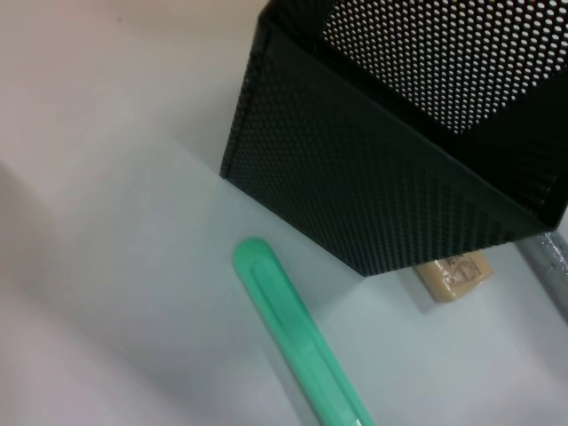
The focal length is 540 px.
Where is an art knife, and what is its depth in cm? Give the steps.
Position in the image: (297, 337)
Edge pixels: (279, 350), (317, 328)
Size in pixels = √((317 - 279)² + (350 - 328)²) = 44 px
True size ≈ 1.6 cm
Distance from the camera = focal length × true size / size in pixels = 540 × 1.6 / 44 = 19.6 cm
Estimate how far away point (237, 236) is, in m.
0.211
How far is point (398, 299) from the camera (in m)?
0.218
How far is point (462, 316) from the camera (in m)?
0.221
